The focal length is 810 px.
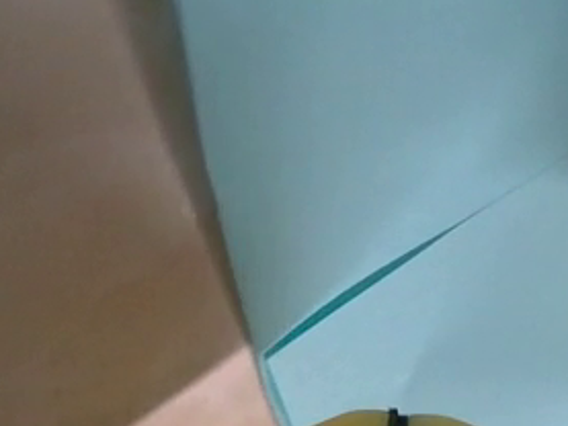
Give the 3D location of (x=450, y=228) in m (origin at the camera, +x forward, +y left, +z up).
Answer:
(0.120, -0.025, -0.002)

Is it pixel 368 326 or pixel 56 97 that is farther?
pixel 368 326

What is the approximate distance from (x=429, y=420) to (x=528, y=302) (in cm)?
5.5

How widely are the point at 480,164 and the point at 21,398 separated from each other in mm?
69

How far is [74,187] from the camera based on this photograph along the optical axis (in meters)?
0.089

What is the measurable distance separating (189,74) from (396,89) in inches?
1.16

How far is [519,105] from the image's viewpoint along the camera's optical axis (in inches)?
4.67

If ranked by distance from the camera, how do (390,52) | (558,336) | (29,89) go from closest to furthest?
1. (29,89)
2. (390,52)
3. (558,336)

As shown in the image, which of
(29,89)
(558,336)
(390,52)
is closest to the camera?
(29,89)

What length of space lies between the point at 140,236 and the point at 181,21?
0.025 meters

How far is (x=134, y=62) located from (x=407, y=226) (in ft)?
0.154

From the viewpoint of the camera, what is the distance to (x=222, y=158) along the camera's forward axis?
3.79 inches

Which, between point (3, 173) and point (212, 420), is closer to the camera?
point (3, 173)

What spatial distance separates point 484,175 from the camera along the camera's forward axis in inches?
4.72

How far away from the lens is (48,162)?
0.283ft

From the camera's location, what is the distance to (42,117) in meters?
0.084

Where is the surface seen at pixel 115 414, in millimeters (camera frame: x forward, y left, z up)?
(101, 20, -24)

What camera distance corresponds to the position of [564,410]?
0.500 ft

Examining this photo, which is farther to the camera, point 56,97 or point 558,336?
point 558,336

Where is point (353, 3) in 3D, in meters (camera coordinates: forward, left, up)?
(0.098, -0.009, 0.026)

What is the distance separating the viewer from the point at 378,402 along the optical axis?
125 millimetres

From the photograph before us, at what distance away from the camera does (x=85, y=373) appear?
9.7 centimetres
